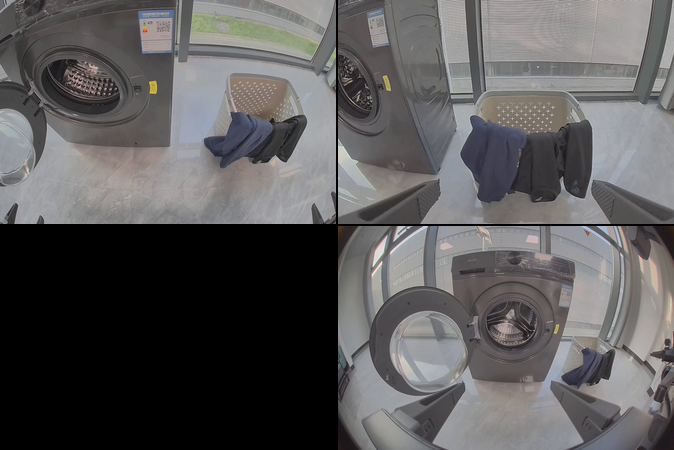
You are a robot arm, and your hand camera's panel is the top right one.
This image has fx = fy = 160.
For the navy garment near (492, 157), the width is 7.4 inches.
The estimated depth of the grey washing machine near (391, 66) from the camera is 16.9 inches.
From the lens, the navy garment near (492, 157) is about 18.6 inches away.
